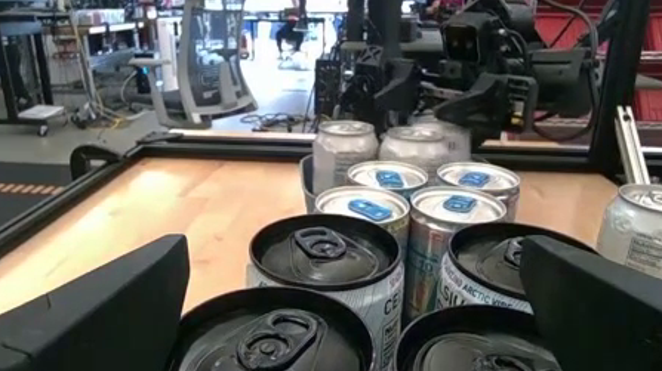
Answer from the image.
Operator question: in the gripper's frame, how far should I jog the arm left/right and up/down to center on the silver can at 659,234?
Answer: right 20.4 cm; down 8.7 cm
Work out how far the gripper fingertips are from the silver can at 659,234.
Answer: 28.3 cm
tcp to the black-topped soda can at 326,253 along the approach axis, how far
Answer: 6.4 cm
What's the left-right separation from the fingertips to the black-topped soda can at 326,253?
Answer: left 0.9 cm
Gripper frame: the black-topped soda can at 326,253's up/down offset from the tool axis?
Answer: down 3.7 cm
